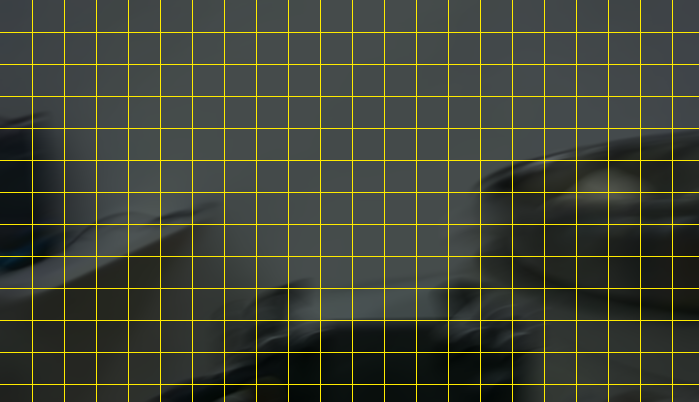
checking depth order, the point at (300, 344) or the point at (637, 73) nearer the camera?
point at (300, 344)

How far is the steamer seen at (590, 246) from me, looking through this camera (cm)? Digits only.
24.2

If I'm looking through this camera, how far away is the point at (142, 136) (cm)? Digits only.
70.6

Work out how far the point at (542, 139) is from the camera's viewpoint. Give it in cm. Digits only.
61.0

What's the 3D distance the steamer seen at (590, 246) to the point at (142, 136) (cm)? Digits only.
76.0

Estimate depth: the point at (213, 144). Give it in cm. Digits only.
69.0

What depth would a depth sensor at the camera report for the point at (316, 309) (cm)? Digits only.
66.1

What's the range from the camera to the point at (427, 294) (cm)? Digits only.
63.0

